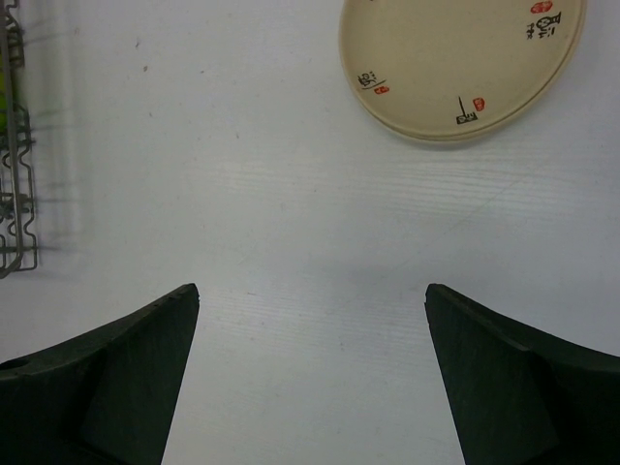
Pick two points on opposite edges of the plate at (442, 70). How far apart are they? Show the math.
Physical size ≈ 14.4 cm
Edge pixels: (345, 70), (562, 70)
Size in the image = 562 - 345 = 217 px
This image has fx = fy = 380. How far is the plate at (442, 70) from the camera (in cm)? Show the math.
Depth = focal length × physical size / size in the image = 380 × 14.4 / 217 = 25.2 cm
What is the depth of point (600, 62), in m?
0.251
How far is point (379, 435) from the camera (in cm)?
32.0
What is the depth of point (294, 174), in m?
0.334
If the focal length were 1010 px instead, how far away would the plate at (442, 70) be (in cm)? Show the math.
Depth = focal length × physical size / size in the image = 1010 × 14.4 / 217 = 67.0 cm
